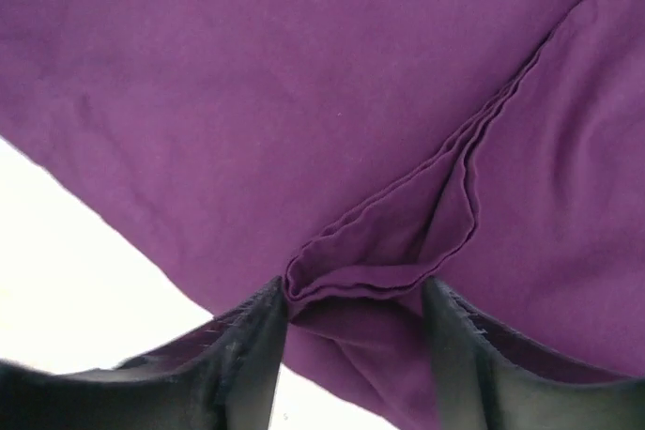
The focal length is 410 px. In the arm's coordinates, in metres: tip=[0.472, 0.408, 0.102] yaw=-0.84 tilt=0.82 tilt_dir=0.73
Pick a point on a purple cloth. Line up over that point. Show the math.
Purple cloth: at (359, 145)
Going straight down, the gripper lands at: (356, 278)
Gap right in the image: about 0.000 m
Gap up in the image: about 0.057 m
Image right, in the arm's axes = (cos(yaw), sin(yaw)) = (cos(-0.84), sin(-0.84)) = (0.667, -0.745)
Image up, in the arm's axes = (-sin(yaw), cos(yaw)) = (0.745, 0.667)
Move = gap right * image right + gap up * image up = 0.000 * (0.667, -0.745) + 0.057 * (0.745, 0.667) = (0.042, 0.038) m
Goal = tip + move = (0.472, 0.408) + (0.042, 0.038) = (0.514, 0.446) m
Distance to move = sqrt(0.042^2 + 0.038^2) = 0.057 m
Already lined up (within 0.02 m)? 0.057 >= 0.02, so no
